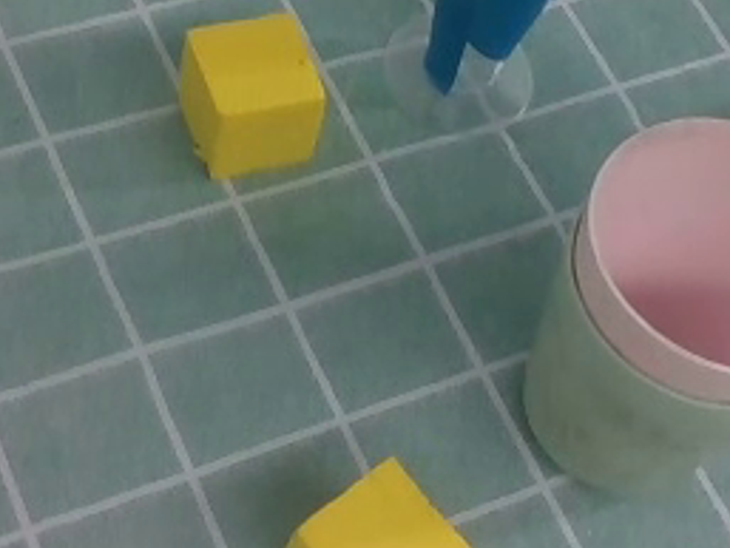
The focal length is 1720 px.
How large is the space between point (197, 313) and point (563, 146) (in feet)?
0.49

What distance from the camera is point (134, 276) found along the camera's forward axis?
546 millimetres

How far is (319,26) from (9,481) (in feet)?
0.67

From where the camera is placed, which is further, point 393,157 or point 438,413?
point 393,157

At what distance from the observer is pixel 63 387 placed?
20.51 inches

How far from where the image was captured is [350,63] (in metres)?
0.61

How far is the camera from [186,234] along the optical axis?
0.56 meters

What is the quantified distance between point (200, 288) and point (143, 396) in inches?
1.67

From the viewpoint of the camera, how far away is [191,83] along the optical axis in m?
0.56

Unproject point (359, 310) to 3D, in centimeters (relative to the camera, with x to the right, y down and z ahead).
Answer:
(-0.2, 1.2, 55.4)

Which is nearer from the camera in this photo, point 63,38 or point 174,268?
point 174,268

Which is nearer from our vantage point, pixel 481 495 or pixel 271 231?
pixel 481 495

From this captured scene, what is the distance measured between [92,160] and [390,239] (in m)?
0.10

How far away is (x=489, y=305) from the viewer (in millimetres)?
565

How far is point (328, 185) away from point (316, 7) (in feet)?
0.26

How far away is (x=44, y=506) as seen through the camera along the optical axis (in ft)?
1.64

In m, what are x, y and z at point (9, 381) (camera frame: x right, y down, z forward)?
(-0.106, 0.032, 0.519)

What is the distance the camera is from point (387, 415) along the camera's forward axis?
21.11 inches

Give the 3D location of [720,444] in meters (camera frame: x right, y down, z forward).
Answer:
(0.097, 0.046, 0.476)

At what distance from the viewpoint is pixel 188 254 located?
1.818ft

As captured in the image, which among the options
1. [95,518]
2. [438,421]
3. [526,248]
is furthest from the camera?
[526,248]

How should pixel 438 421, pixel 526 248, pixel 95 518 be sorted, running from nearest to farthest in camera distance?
pixel 95 518, pixel 438 421, pixel 526 248

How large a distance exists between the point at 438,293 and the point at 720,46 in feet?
0.54
